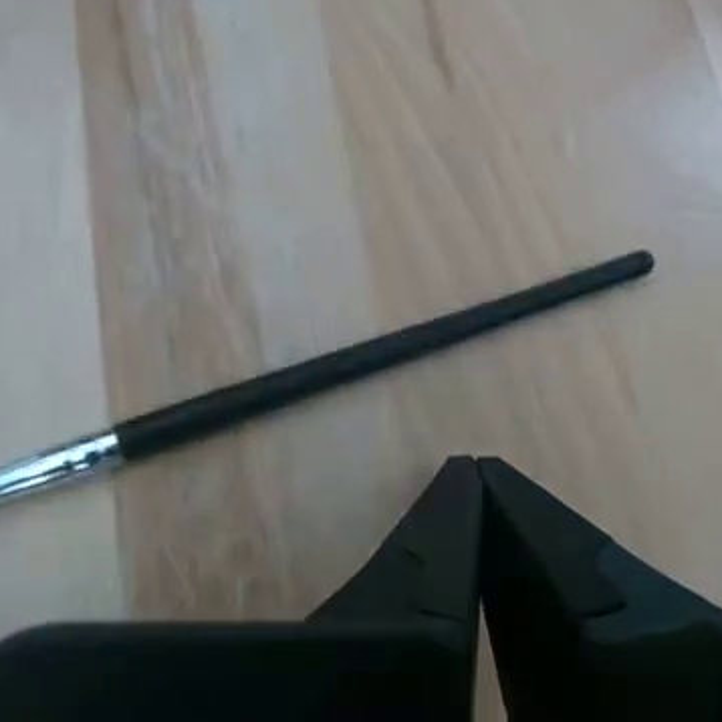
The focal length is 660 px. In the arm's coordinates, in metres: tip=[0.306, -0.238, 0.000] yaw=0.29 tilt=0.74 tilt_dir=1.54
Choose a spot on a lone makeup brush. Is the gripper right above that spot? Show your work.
Lone makeup brush: at (263, 390)
Where the gripper would land: (459, 482)
Gap right in the image ~ -0.035 m
Gap up in the image ~ 0.013 m
Image right, in the arm's axes = (cos(yaw), sin(yaw)) = (cos(0.29), sin(0.29)) = (0.958, 0.286)
Image up, in the arm's axes = (-sin(yaw), cos(yaw)) = (-0.286, 0.958)
Move = gap right * image right + gap up * image up = -0.035 * (0.958, 0.286) + 0.013 * (-0.286, 0.958) = (-0.037, 0.002) m
Goal = tip + move = (0.306, -0.238) + (-0.037, 0.002) = (0.269, -0.236) m
Length of the move = sqrt((-0.037)**2 + 0.002**2) = 0.037 m
Lined up (within 0.02 m)? 0.037 >= 0.02, so no
